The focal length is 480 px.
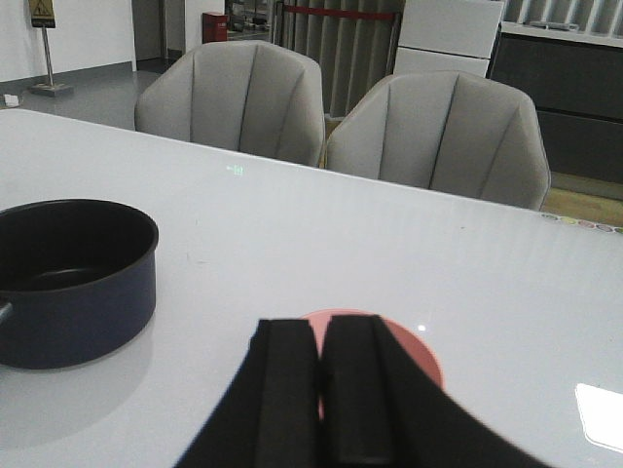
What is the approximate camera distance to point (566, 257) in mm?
682

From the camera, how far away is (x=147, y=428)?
371 millimetres

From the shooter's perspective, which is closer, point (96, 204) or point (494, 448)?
point (494, 448)

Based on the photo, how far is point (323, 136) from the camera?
3.537ft

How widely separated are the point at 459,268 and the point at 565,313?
0.430ft

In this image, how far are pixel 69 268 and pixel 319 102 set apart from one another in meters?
0.728

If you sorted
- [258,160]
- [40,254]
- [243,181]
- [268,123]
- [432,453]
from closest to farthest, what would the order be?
[432,453] < [40,254] < [243,181] < [258,160] < [268,123]

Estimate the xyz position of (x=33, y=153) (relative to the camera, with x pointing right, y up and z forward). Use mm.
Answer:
(-498, 124, 851)

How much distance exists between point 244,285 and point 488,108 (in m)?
0.749

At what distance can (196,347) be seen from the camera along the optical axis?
1.482 ft

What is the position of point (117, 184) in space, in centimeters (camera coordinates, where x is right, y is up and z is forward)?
(-31.7, 6.3, 76.8)

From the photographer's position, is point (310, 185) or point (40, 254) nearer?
point (40, 254)

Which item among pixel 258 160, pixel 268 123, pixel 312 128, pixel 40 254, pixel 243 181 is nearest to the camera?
pixel 40 254

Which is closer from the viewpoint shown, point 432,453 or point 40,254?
point 432,453

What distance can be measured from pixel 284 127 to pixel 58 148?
0.487 m

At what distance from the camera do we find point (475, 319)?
0.538m

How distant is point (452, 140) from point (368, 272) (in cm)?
59.9

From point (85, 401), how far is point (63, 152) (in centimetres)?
61.6

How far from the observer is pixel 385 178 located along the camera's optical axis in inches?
44.52

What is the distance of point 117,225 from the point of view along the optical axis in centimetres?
51.0

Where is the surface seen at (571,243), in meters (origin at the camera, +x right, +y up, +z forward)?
(0.385, -0.029, 0.722)

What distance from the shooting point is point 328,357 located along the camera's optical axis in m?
0.102

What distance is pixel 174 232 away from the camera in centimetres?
64.6
